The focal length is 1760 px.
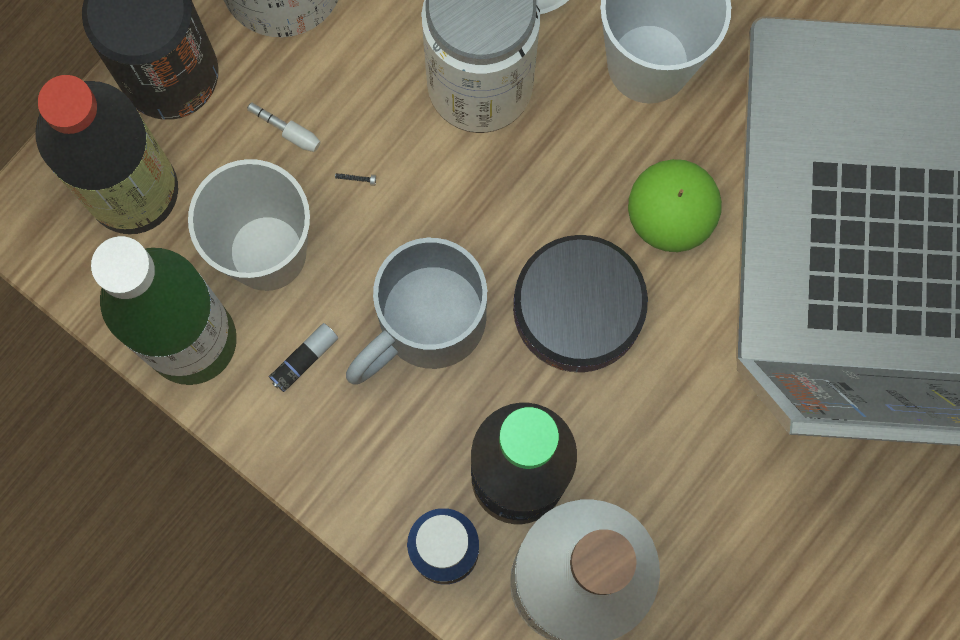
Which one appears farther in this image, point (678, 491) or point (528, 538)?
point (678, 491)

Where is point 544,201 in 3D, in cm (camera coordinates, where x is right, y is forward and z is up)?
(4.3, 115.8, 7.8)

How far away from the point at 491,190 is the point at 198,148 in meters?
0.20

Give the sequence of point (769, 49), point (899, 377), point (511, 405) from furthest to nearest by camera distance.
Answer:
point (769, 49), point (899, 377), point (511, 405)

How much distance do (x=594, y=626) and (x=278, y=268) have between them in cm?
29.9

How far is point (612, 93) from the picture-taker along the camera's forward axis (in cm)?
117.2

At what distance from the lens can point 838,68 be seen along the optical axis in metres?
1.16

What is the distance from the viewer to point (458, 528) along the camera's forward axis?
101.2 cm

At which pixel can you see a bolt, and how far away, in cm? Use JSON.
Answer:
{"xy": [357, 178], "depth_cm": 115.6}

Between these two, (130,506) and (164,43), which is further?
(130,506)

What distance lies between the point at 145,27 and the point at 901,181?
49.3 centimetres

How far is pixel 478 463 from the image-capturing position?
97.9cm

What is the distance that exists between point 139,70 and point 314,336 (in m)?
0.20

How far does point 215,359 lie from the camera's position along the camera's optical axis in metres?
1.10

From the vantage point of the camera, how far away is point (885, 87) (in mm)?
1161

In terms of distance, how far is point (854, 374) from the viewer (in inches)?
42.75

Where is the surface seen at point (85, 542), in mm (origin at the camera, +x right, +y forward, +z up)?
(-410, 1826, -231)

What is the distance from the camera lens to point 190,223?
1.06 meters
